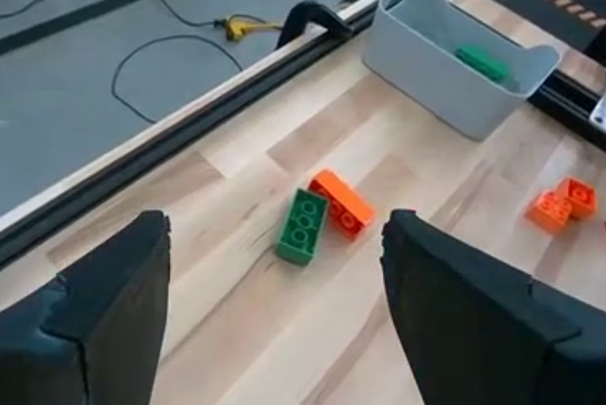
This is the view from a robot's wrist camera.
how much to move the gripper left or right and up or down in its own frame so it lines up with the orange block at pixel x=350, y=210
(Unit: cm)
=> Right: 9.7 cm, then down: 16.7 cm
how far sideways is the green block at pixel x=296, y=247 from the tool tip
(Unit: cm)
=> Right: 4.6 cm
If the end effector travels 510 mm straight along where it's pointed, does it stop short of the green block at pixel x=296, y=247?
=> No
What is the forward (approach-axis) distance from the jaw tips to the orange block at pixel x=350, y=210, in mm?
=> Around 330 mm
